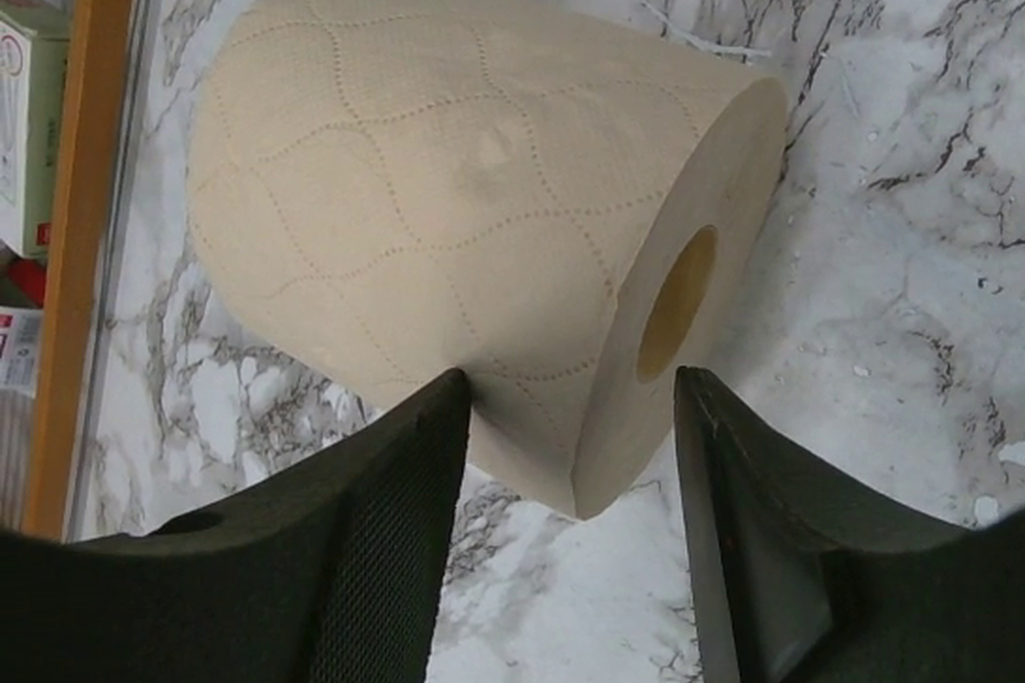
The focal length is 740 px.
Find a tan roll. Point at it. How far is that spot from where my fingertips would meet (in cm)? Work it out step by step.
Where the fingertips would meet: at (572, 384), depth ~ 14.9 cm
Tan roll: at (453, 171), depth ~ 13.4 cm
Ahead = object depth - fingertip depth = 13.4 - 14.9 = -1.5 cm
Right of the fingertips ~ -2.1 cm
Down from the fingertips ~ -4.1 cm
Straight-line distance = sqrt(ahead**2 + right**2 + down**2) = sqrt((-1.5)**2 + (-2.1)**2 + (-4.1)**2) = 4.8 cm
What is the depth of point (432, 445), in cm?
11.5
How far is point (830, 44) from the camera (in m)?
0.194
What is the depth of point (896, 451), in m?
0.207
